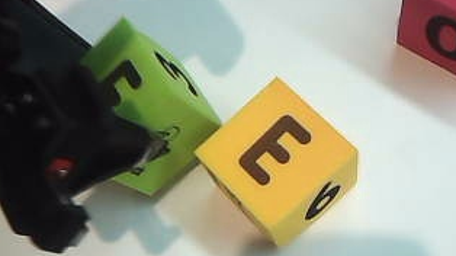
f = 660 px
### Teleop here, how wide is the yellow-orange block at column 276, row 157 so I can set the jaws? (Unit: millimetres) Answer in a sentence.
The physical width of the yellow-orange block at column 276, row 157 comes out to 52 mm.

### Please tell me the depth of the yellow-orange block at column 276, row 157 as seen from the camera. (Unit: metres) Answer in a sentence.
From where the picture was taken, the yellow-orange block at column 276, row 157 is about 0.281 m away.

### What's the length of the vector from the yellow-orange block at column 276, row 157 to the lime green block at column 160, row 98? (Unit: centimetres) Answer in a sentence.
distance from the yellow-orange block at column 276, row 157 to the lime green block at column 160, row 98 is roughly 5.6 cm

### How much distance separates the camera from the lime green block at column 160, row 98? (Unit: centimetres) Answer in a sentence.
The lime green block at column 160, row 98 has a depth from the camera of 28.2 cm.

